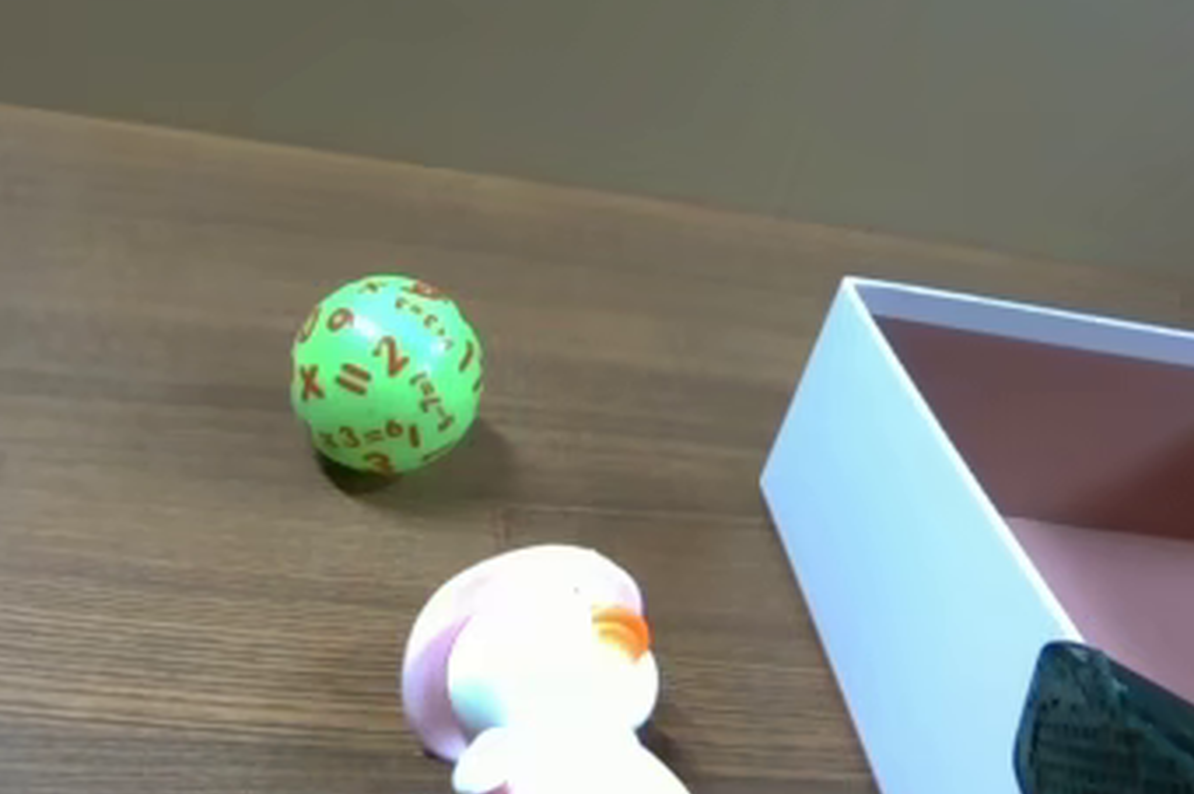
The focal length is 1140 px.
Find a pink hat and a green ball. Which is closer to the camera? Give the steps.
Pink hat: at (554, 568), depth ≈ 29.4 cm
Green ball: at (390, 362), depth ≈ 35.2 cm
Depths: 29.4 < 35.2
Closer: pink hat
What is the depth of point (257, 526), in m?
0.352
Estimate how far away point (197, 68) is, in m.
0.578
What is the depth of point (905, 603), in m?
0.309
